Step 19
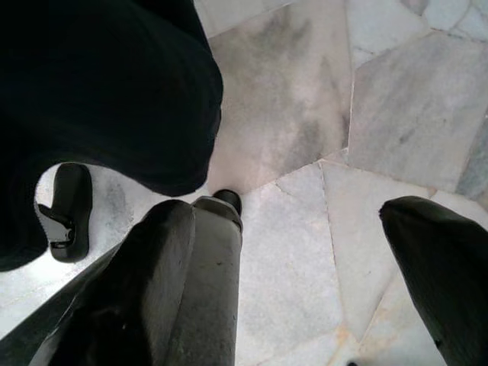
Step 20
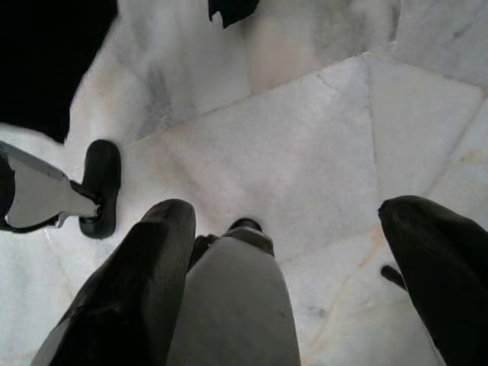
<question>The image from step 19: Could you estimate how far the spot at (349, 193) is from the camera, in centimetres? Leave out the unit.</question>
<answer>60.7</answer>
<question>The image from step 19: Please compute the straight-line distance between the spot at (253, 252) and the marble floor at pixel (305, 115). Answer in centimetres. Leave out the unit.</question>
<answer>28.9</answer>
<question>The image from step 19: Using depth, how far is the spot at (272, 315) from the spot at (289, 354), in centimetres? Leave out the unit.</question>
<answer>9.6</answer>
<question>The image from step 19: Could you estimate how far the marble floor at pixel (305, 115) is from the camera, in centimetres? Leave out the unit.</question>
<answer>59.5</answer>
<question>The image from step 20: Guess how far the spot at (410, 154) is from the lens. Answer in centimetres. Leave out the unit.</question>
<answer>57.7</answer>
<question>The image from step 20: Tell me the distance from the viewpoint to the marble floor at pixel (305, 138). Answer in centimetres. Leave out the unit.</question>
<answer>58.2</answer>
